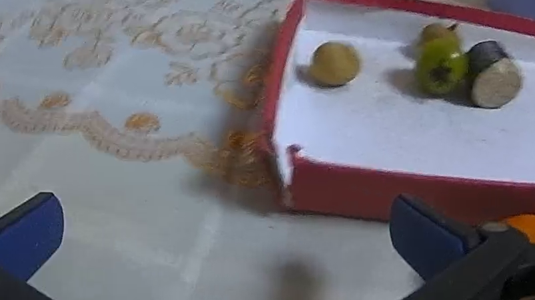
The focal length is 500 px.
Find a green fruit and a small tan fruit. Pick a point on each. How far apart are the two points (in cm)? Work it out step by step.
Green fruit: at (441, 68), depth ≈ 27.1 cm
Small tan fruit: at (334, 65), depth ≈ 27.9 cm
Gap in the image plane ≈ 6.4 cm
Depth gap = 27.9 - 27.1 = 0.8 cm
Straight-line distance = √(gap in the image plane² + depth gap²) = √(6.4² + 0.8²) = 6.4 cm
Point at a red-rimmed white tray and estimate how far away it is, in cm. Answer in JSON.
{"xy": [363, 144], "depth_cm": 24.3}
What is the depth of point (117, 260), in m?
0.17
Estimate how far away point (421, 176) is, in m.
0.17
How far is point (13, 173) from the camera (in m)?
0.21
